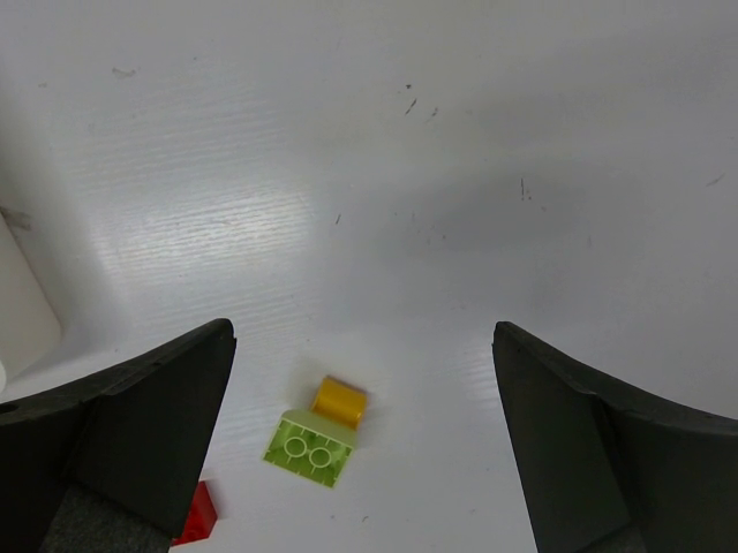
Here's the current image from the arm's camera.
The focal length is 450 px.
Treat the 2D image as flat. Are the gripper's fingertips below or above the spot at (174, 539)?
above
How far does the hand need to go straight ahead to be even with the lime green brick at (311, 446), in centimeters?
approx. 1.2 centimeters
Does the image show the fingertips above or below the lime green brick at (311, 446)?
above
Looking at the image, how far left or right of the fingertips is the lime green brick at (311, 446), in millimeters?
34 millimeters left
